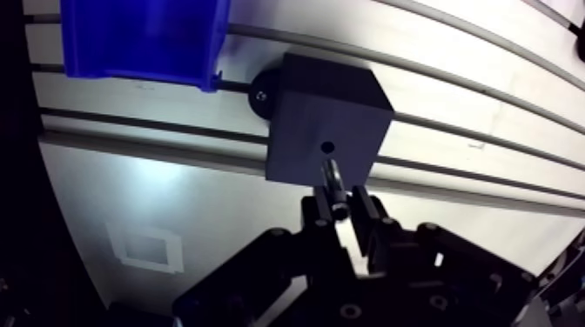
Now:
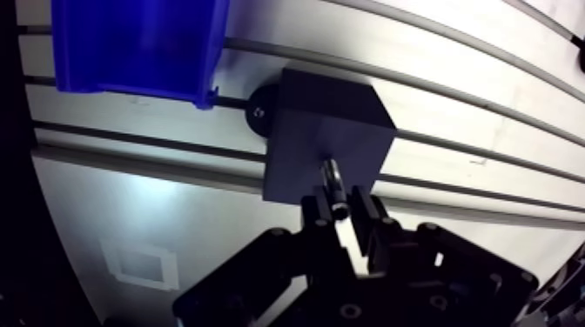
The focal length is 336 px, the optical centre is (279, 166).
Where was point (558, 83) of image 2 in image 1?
[556, 70]
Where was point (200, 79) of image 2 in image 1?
[204, 64]
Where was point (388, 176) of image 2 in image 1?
[386, 159]
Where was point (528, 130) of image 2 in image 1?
[526, 115]
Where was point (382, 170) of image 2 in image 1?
[380, 153]
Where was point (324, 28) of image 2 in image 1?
[324, 14]
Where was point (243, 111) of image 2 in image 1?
[246, 95]
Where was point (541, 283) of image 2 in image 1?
[540, 271]
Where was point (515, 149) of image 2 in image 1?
[513, 134]
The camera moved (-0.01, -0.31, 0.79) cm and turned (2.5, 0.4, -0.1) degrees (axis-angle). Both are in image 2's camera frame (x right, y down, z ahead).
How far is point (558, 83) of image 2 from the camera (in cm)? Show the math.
Match in image 1: (556, 70)
Lens distortion: too large to triangulate
Depth ≈ 24.7 cm
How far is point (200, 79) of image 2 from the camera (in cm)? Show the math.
Match in image 1: (204, 64)
Lens distortion: too large to triangulate
Depth ≈ 18.2 cm
